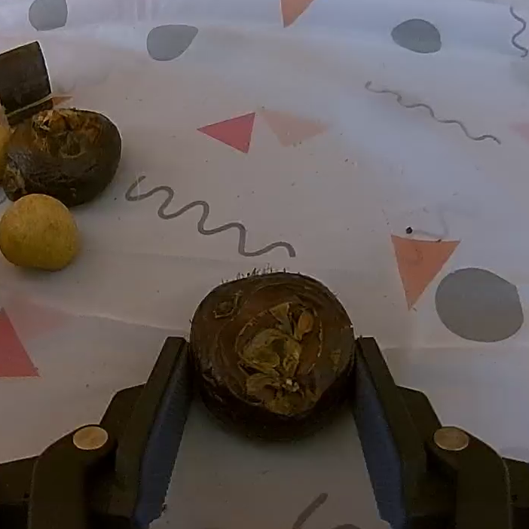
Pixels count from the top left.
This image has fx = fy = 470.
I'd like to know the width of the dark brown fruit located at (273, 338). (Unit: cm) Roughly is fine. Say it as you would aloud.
Four centimetres
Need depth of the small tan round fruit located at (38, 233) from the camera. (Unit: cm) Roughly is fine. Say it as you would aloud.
Thirteen centimetres
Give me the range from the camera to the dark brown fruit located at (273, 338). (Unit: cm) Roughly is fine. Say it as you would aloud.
Ten centimetres
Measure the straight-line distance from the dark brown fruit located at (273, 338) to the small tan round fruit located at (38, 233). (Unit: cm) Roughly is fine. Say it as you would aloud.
Eight centimetres
